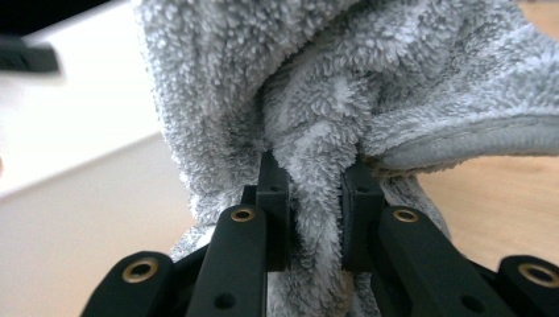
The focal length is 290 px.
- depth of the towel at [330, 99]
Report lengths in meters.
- ~0.080 m.
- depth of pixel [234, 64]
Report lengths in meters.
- ~0.073 m.
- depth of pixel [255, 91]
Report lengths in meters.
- ~0.083 m.
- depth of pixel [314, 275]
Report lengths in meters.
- ~0.081 m.
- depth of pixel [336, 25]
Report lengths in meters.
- ~0.078 m.
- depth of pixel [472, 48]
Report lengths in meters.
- ~0.079 m.
